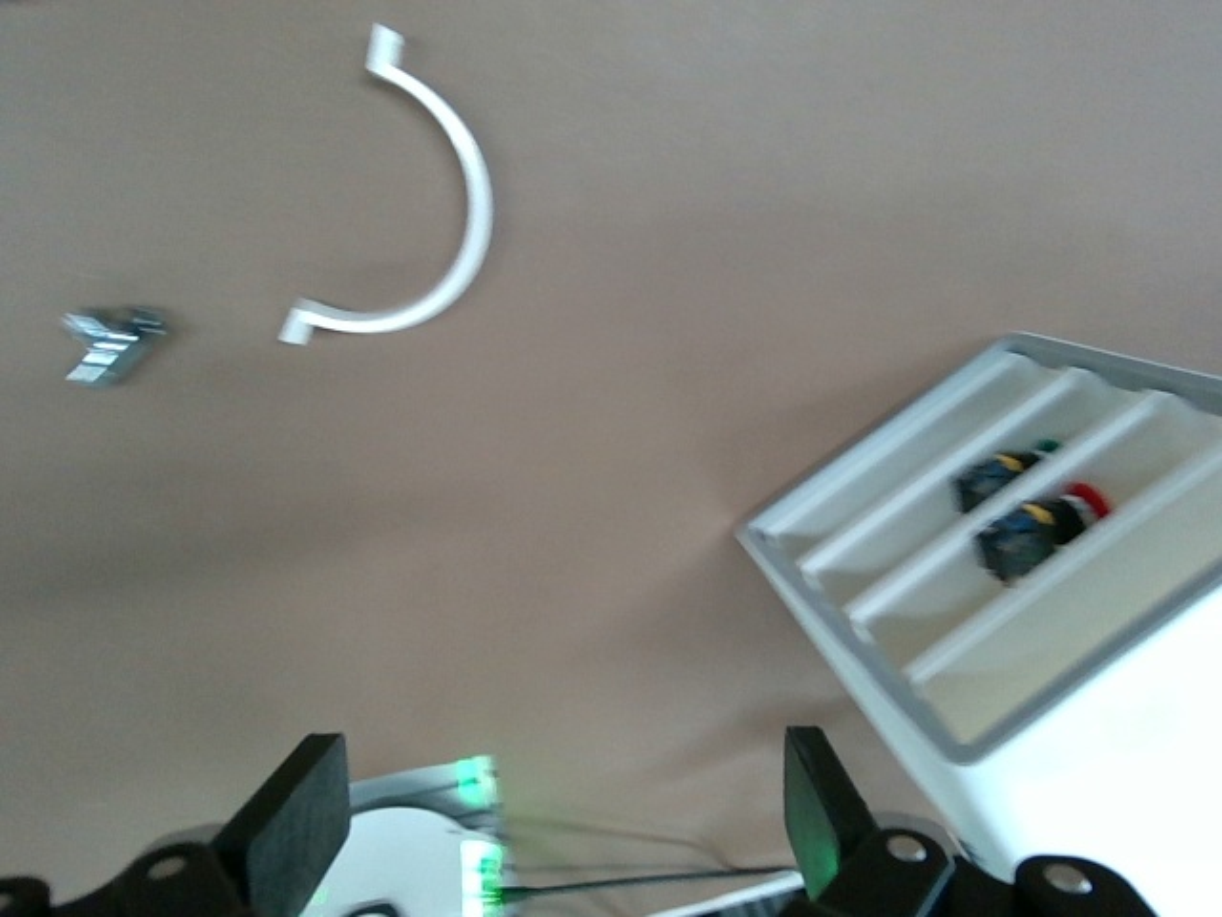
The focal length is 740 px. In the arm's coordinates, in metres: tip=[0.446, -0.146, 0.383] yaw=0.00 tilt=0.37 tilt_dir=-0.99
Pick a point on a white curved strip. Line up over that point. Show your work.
White curved strip: at (308, 314)
Spot straight below the gripper: (484, 349)
Offset right in the picture: about -0.109 m
Offset up in the picture: about 0.035 m
Picture right, in the arm's axes = (cos(yaw), sin(yaw)) = (cos(0.00), sin(0.00)) = (1.000, 0.000)
Picture up, in the arm's axes = (-sin(yaw), cos(yaw)) = (0.000, 1.000)
Move = offset right * picture right + offset up * picture up = -0.109 * (1.000, 0.000) + 0.035 * (0.000, 1.000) = (-0.109, 0.035) m
Target = tip + move = (0.446, -0.146) + (-0.109, 0.035) = (0.337, -0.111) m
Distance to move = sqrt((-0.109)^2 + 0.035^2) = 0.114 m
Lined up already (within 0.02 m)? 0.114 >= 0.02, so no
